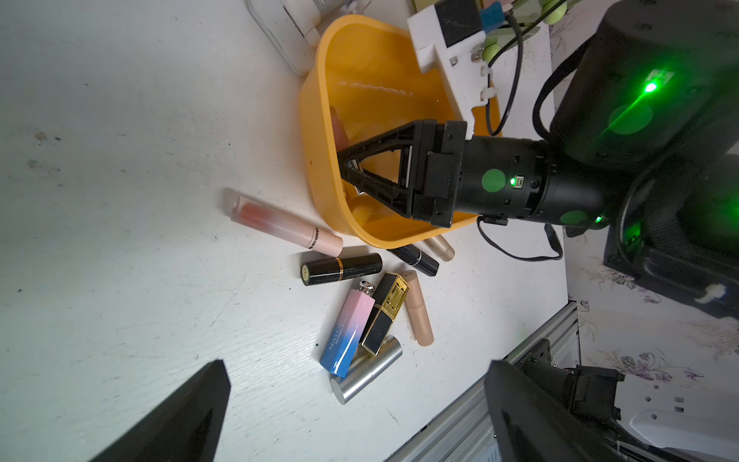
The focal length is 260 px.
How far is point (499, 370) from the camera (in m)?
0.086
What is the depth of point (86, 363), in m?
0.148
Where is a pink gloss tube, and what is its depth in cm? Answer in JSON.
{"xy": [268, 220], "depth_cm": 19.5}
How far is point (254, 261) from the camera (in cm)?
20.3
